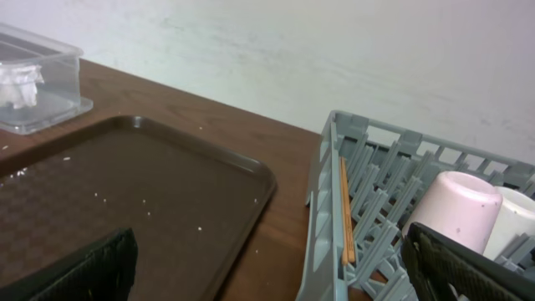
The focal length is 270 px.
For the next grasp on the white cup seen at 515,221, shift left or shift right? -> Right
For the next grasp on the pink cup seen at 457,209, shift left or shift right? -> Right
At what distance from the camera does the pink cup seen at 457,209 appear? Round it. -> 26 cm
Advance the TCP 9 cm along its approach direction: would it remain short of the white cup seen at 515,221? -> Yes
